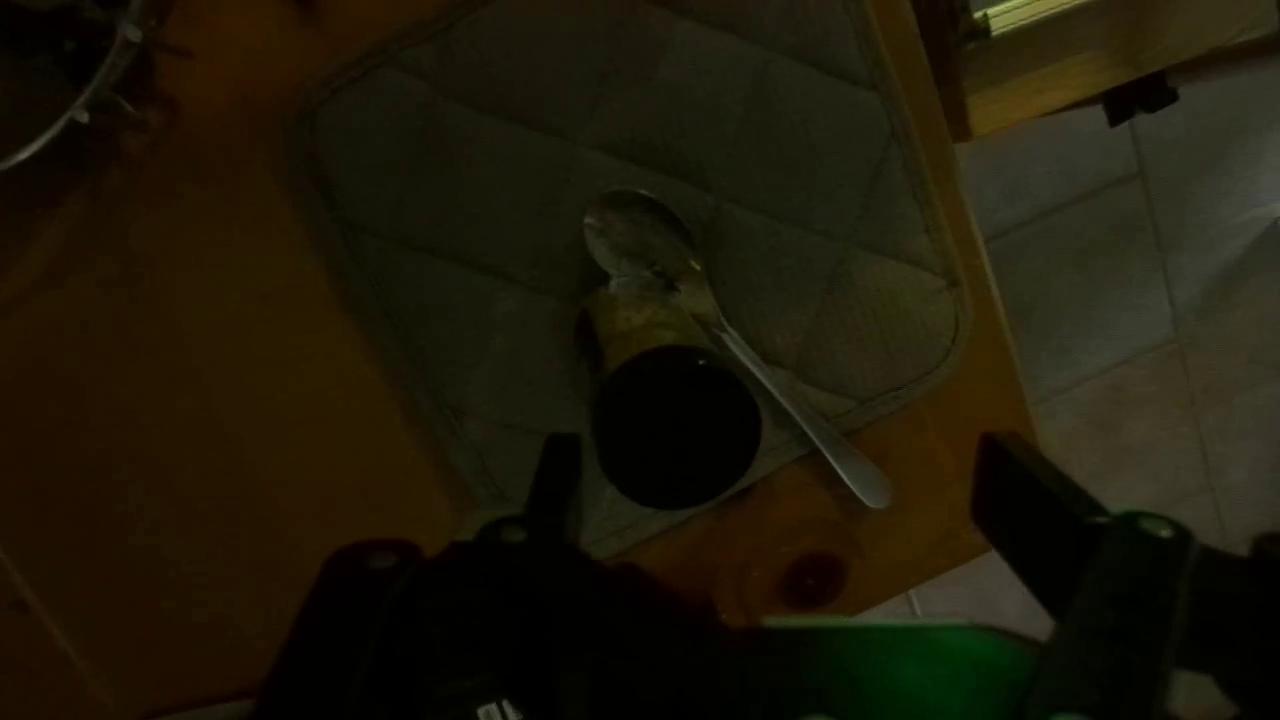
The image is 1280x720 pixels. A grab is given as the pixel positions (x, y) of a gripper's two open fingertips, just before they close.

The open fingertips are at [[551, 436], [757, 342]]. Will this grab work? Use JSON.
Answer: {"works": true}

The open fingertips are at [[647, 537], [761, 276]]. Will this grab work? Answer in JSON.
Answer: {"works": true}

